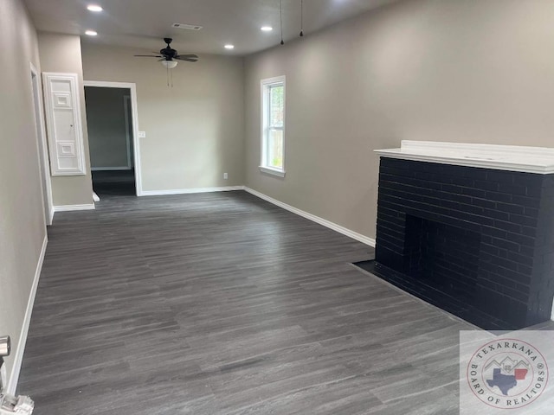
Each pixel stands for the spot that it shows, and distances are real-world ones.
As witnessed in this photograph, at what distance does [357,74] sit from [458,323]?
3074 millimetres

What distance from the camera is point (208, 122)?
8.02 metres

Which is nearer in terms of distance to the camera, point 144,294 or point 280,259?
point 144,294

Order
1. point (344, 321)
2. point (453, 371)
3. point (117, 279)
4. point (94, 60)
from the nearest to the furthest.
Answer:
point (453, 371) < point (344, 321) < point (117, 279) < point (94, 60)

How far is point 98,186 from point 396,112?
675cm

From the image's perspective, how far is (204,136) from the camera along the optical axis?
8.03 metres

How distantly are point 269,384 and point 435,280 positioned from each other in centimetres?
211

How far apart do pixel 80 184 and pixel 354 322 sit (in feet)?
17.0

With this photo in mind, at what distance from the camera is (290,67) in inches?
249

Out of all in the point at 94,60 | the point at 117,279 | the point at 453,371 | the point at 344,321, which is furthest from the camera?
the point at 94,60

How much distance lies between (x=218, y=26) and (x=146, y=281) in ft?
11.4

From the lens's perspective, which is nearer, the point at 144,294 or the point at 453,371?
the point at 453,371

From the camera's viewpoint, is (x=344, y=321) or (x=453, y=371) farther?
(x=344, y=321)

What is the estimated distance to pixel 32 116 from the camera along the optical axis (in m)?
4.69

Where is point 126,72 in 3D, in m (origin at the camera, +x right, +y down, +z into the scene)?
(-2.60, -2.35, 7.17)

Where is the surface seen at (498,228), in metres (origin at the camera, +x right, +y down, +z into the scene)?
(1.56, 0.15, 2.93)

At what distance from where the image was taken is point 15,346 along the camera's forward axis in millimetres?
2293

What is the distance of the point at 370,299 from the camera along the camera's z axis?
330cm

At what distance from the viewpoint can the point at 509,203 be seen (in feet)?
9.30

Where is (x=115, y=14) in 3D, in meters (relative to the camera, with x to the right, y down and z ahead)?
(-1.88, -2.26, 4.83)

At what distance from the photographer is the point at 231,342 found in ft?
8.68

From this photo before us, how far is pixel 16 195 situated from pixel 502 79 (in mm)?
3667

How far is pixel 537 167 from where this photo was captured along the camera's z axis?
2.61 m
